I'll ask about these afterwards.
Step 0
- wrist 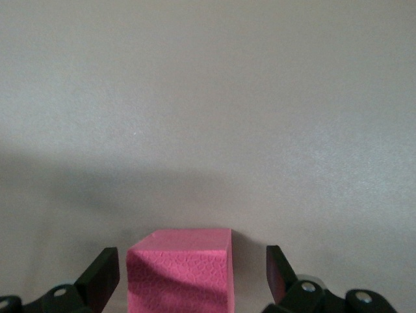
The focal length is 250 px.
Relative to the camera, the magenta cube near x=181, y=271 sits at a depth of 13.9 cm.
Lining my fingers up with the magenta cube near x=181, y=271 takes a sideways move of 0.5 cm left.
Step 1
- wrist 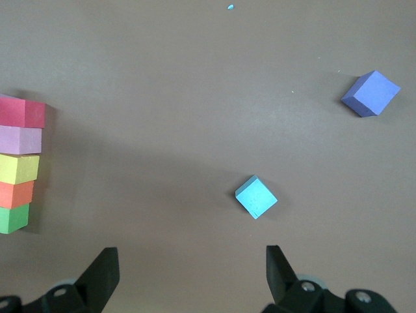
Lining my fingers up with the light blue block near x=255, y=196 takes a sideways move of 10.7 cm right.
